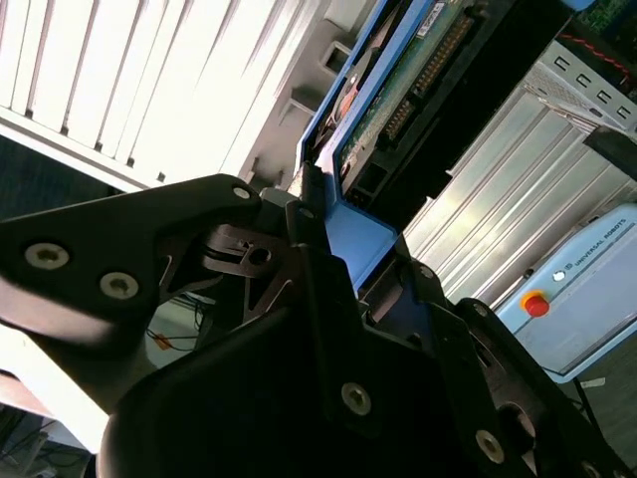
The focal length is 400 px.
how far away is the spot at (x=494, y=377) from the camera in this shot
No need to be exact. Reply in plain English.
Answer: The camera is separated from the spot at (x=494, y=377) by 11 cm.
Are the camera and the spot at (x=345, y=19) less than 60 cm apart? Write 1 for yes and 0 for no.
Answer: 1
Is it the spot at (x=30, y=198) or the spot at (x=467, y=186) that's closer to the camera? Reply in plain English.
Answer: Weighing the spot at (x=30, y=198) against the spot at (x=467, y=186) for camera distance, the nearer is the spot at (x=467, y=186).
